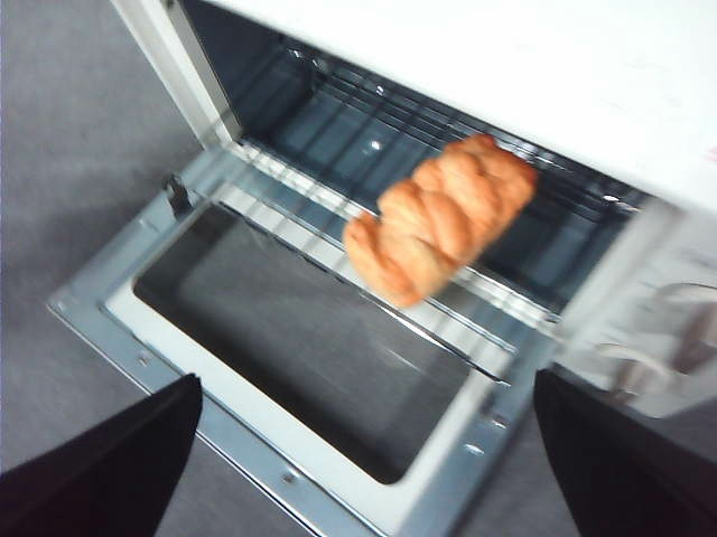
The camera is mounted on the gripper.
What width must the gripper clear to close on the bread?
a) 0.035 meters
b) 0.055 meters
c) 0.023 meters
b) 0.055 meters
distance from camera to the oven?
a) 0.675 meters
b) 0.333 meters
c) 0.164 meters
b) 0.333 meters
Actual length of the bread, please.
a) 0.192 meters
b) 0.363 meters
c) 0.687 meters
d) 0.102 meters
d) 0.102 meters
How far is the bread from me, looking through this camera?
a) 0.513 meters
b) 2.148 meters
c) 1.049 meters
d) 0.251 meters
d) 0.251 meters
